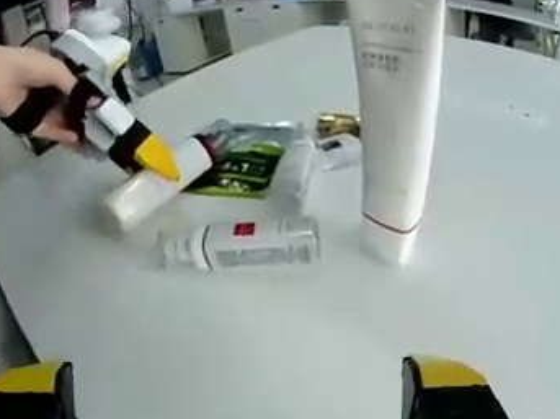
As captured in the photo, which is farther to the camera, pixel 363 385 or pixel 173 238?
pixel 173 238

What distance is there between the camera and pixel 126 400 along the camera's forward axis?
177 millimetres

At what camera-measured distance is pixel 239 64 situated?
77.6cm

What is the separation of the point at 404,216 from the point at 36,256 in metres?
0.350

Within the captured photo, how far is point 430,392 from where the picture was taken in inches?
3.34

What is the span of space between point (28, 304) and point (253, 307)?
21.1cm

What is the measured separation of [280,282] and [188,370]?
9.0 centimetres

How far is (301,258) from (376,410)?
0.397ft

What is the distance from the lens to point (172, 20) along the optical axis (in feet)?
10.474

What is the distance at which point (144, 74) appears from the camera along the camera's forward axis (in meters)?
3.763

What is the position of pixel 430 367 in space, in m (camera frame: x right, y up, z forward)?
(0.050, -0.051, 0.097)

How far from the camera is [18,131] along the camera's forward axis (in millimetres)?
250

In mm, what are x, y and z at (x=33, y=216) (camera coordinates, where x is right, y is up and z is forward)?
(-314, -8, 363)

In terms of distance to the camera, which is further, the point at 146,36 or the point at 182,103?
the point at 146,36

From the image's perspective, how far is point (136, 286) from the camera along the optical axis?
256 millimetres

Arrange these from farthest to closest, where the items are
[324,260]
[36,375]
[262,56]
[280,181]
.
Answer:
[262,56], [280,181], [324,260], [36,375]

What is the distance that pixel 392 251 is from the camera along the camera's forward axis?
9.48 inches

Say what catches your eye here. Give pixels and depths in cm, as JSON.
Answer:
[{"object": "tall white tube", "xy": [392, 114], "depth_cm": 18.3}, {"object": "red label", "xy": [244, 229], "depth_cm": 25.0}]
